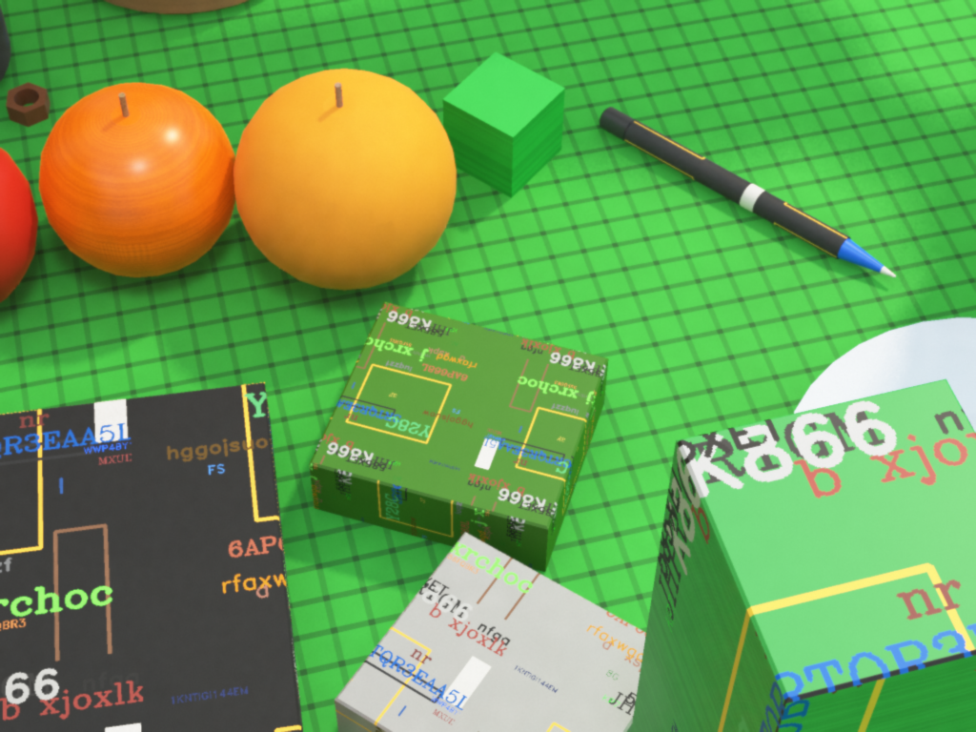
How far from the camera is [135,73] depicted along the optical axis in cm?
78.0

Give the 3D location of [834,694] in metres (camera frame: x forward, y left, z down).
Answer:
(0.386, -0.074, 0.070)

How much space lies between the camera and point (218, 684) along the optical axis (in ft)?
1.885

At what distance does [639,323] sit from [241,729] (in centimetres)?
22.9

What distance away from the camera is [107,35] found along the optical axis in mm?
795

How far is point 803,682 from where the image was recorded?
0.385 meters

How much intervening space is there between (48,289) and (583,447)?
0.728 feet

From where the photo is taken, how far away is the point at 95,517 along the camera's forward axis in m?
0.613

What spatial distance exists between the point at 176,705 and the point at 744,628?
23.4cm

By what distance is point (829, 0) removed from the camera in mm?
813

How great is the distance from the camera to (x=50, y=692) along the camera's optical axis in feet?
1.878

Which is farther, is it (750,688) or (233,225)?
(233,225)

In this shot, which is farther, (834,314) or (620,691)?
(834,314)

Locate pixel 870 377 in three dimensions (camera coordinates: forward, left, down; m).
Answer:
(0.665, -0.140, 0.004)

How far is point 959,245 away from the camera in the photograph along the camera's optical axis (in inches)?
28.49

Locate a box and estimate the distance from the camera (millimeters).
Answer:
[460, 434], 630 millimeters

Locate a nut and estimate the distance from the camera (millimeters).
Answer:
(25,98), 766 millimeters

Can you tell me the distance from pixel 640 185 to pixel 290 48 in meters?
0.169

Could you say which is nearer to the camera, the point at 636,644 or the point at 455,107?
the point at 636,644
